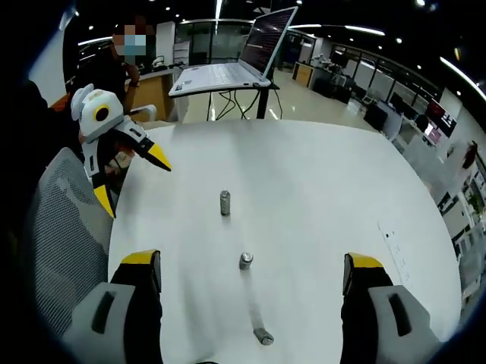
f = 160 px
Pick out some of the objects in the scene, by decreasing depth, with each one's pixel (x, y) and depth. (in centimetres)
wooden desk: [302, 73], 384.1 cm
wooden desk: [153, 88], 143.3 cm
silver laptop: [245, 55], 46.5 cm
silver metal cylinder: [225, 196], 23.6 cm
silver metal cylinder: [246, 259], 17.8 cm

